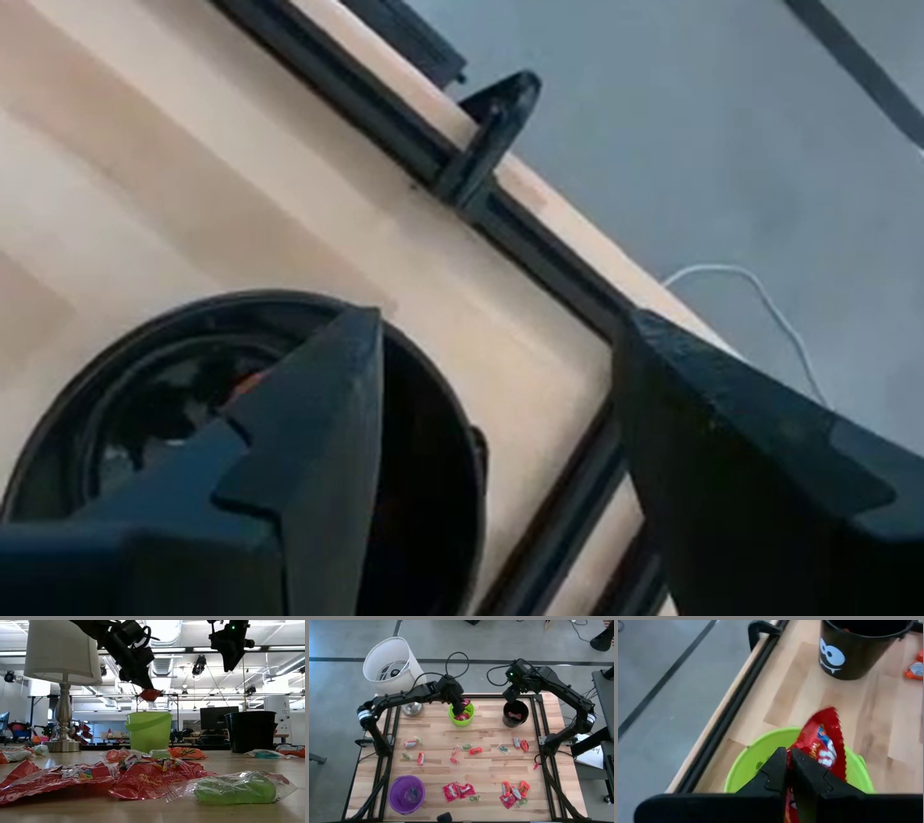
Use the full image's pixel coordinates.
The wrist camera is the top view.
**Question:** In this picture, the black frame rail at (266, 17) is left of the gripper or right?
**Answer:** left

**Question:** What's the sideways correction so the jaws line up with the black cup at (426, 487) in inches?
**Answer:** 0.6 inches left

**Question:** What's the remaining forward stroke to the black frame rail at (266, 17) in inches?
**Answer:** approx. 11.2 inches

